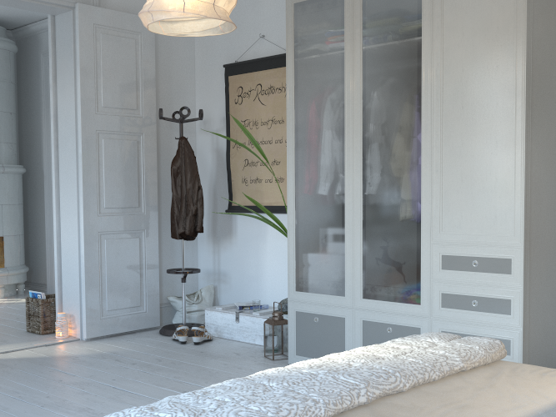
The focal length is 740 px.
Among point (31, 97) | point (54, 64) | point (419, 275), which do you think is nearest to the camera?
point (54, 64)

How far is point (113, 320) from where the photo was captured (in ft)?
17.4

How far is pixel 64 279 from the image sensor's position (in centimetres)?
531

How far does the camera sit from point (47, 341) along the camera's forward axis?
5.07 m

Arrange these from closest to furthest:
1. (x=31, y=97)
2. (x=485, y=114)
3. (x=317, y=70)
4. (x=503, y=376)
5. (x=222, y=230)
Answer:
1. (x=503, y=376)
2. (x=485, y=114)
3. (x=222, y=230)
4. (x=317, y=70)
5. (x=31, y=97)

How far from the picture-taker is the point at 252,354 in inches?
186

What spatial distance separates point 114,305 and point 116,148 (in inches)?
44.7

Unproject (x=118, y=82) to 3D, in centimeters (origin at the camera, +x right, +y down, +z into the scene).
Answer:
(-115, -91, 533)

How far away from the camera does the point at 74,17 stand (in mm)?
5153

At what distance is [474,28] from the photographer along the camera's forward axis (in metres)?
3.57

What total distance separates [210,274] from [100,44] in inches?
77.2

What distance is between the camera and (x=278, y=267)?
5.43 m

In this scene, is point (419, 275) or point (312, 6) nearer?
point (419, 275)

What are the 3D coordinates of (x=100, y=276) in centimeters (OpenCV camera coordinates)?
(-127, 48, 521)

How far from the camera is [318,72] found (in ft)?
23.3

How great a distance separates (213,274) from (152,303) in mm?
587

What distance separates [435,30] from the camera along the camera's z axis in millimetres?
3704

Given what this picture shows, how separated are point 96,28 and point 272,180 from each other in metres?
1.64

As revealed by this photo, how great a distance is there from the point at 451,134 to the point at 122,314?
2848 mm

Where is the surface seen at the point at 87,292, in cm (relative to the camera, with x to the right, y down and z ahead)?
(-134, 59, 513)

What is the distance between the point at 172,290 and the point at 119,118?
142cm

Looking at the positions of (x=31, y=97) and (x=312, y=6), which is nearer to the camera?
(x=312, y=6)
